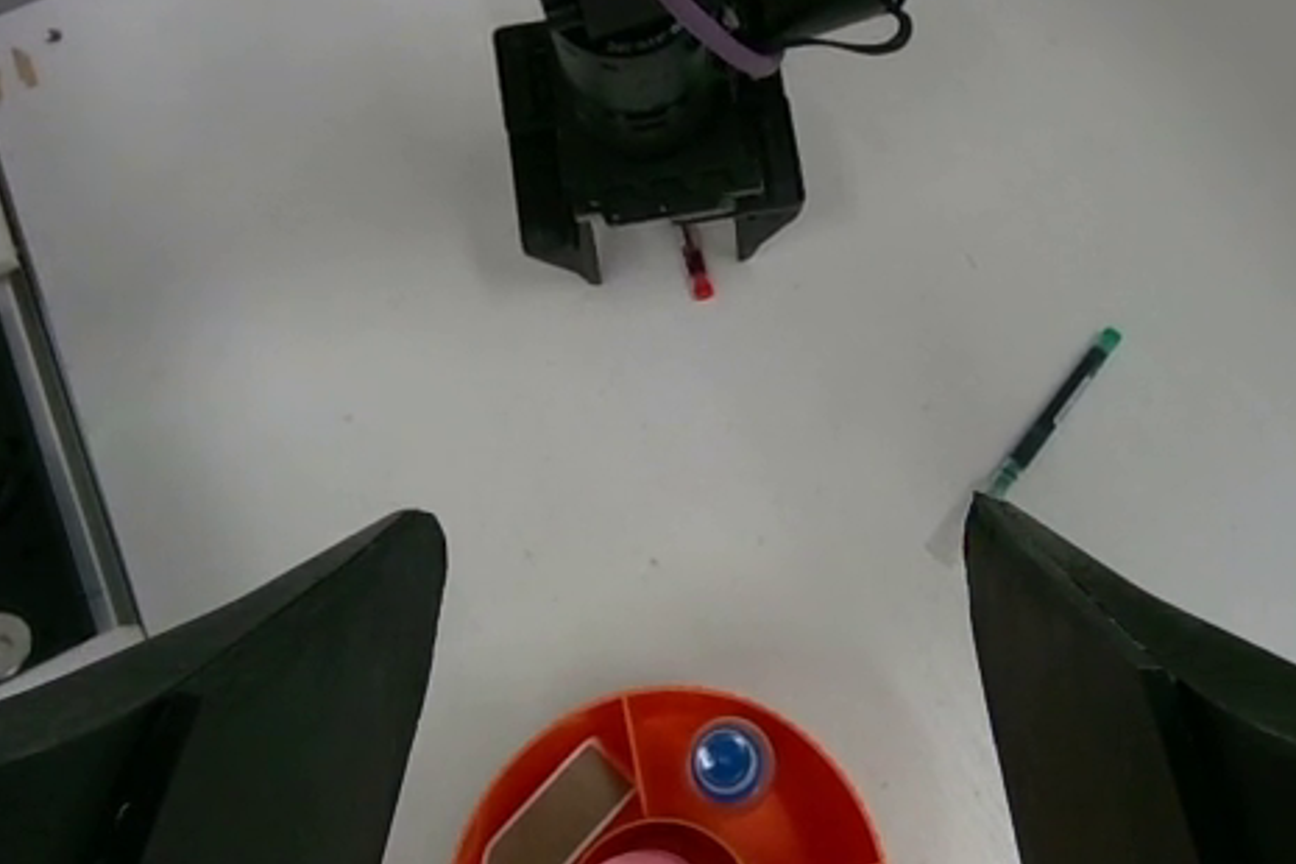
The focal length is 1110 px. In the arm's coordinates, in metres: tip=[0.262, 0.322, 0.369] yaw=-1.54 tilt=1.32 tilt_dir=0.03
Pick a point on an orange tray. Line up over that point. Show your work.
Orange tray: pixel (806, 840)
Spot straight below the gripper: (726, 741)
Offset right in the picture ≈ 0.026 m
Offset up in the picture ≈ -0.026 m
Picture right, in the arm's axes = (cos(yaw), sin(yaw)) = (cos(-1.54), sin(-1.54)) = (0.031, -1.000)
Picture up, in the arm's axes = (-sin(yaw), cos(yaw)) = (1.000, 0.031)
Move = offset right × picture right + offset up × picture up = 0.026 × (0.031, -1.000) + (-0.026) × (1.000, 0.031) = (-0.025, -0.027) m
Goal = tip + move = (0.262, 0.322) + (-0.025, -0.027) = (0.237, 0.295) m
Distance to move = √((-0.025)² + (-0.027)²) = 0.037 m
Lined up already (within 0.02 m)? 0.037 ≥ 0.02, so no
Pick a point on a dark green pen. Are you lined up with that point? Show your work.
Dark green pen: pixel (1091, 363)
Spot straight below the gripper: (726, 741)
Offset right in the picture ≈ 0.172 m
Offset up in the picture ≈ 0.186 m
Picture right, in the arm's axes = (cos(yaw), sin(yaw)) = (cos(-1.54), sin(-1.54)) = (0.031, -1.000)
Picture up, in the arm's axes = (-sin(yaw), cos(yaw)) = (1.000, 0.031)
Move = offset right × picture right + offset up × picture up = 0.172 × (0.031, -1.000) + 0.186 × (1.000, 0.031) = (0.191, -0.166) m
Goal = tip + move = (0.262, 0.322) + (0.191, -0.166) = (0.453, 0.156) m
Distance to move = √(0.191² + (-0.166)²) = 0.253 m
Lined up (within 0.02 m)? 0.253 ≥ 0.02, so no
